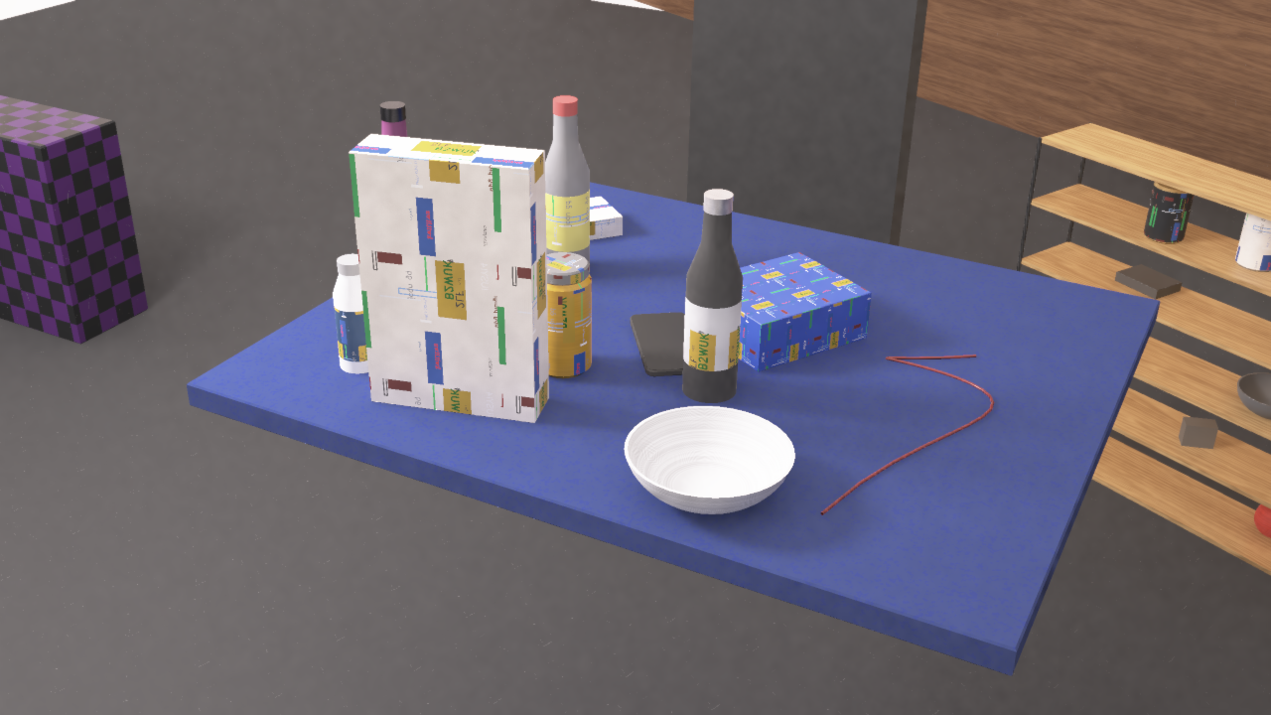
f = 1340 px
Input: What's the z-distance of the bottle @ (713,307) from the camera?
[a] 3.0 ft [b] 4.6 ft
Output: b
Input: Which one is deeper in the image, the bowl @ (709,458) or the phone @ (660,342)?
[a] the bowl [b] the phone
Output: b
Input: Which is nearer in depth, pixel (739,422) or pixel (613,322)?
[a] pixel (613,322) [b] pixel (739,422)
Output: b
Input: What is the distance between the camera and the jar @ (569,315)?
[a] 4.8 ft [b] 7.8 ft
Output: a
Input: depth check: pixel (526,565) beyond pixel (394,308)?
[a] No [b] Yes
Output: b
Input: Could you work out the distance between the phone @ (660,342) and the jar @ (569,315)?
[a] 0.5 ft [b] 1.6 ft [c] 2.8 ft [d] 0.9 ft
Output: a
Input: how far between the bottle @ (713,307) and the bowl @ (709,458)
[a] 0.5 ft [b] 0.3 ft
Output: a
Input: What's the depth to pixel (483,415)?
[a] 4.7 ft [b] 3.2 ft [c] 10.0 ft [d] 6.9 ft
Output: a
